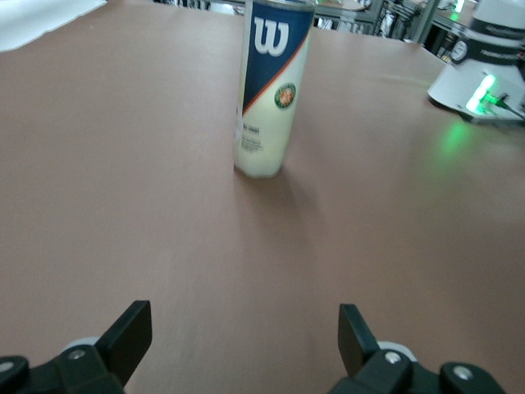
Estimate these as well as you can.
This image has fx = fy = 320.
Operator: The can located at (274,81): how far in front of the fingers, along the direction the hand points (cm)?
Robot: 19.3 cm.
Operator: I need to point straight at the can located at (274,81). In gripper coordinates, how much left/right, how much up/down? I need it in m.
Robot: Right by 0.020 m, then up by 0.174 m.
